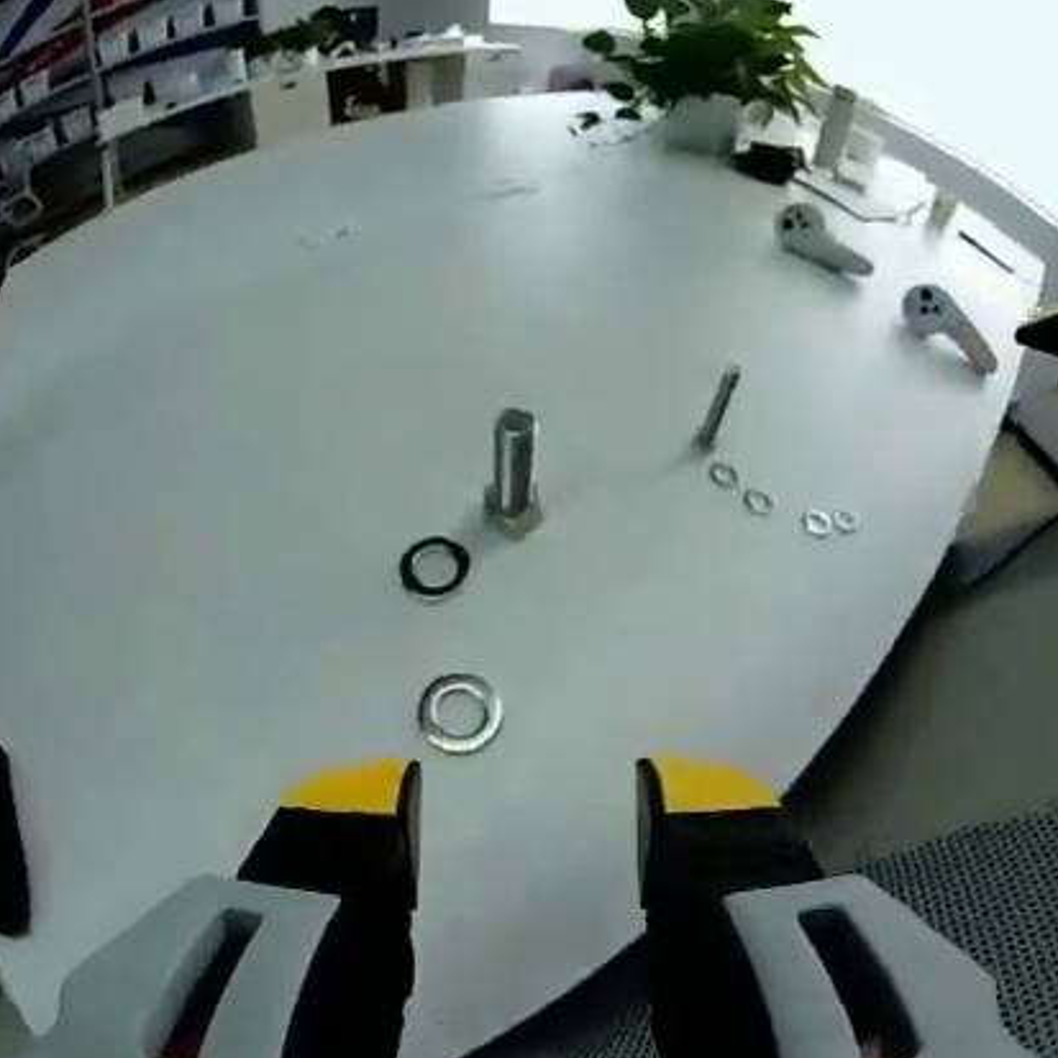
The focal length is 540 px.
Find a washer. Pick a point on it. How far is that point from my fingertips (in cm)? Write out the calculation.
Where the fingertips would meet: at (511, 730), depth ≈ 12.4 cm
Washer: at (452, 685), depth ≈ 23.3 cm
Forward = object depth - fingertip depth = 23.3 - 12.4 = 10.9 cm
Right of the fingertips ≈ -2.8 cm
Down from the fingertips ≈ 2.2 cm
Total distance = √(forward² + right² + down²) = √(10.9² + (-2.8)² + 2.2²) = 11.5 cm
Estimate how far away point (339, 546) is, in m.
0.273
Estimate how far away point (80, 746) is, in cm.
19.3
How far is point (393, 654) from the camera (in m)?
0.241
